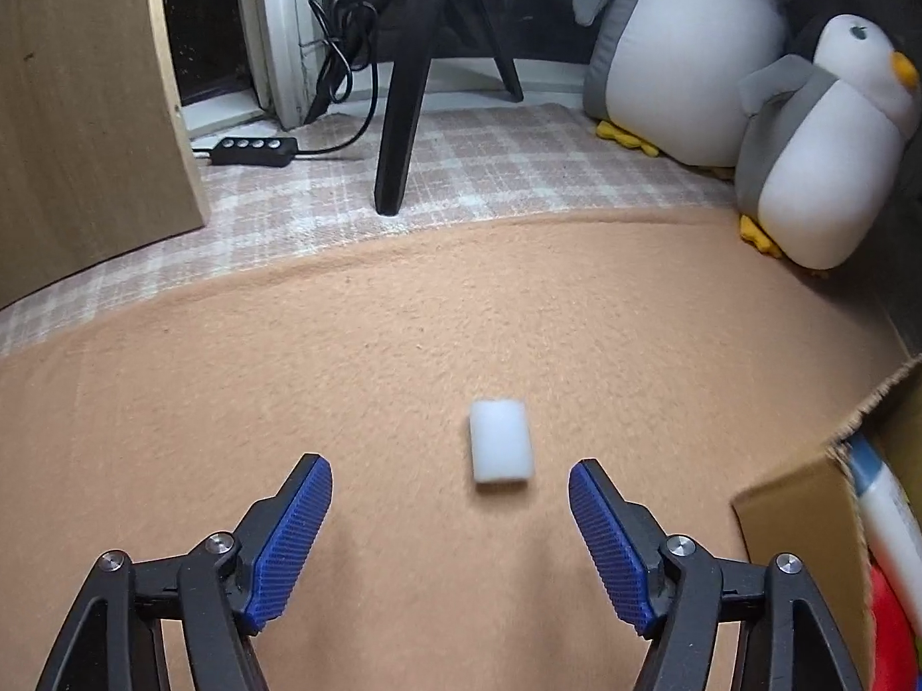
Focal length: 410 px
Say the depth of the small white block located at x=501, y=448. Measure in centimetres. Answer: About 14.1 cm.
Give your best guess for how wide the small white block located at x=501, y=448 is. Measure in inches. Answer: About 0.8 in.
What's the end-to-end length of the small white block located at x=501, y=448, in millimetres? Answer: About 30 mm.
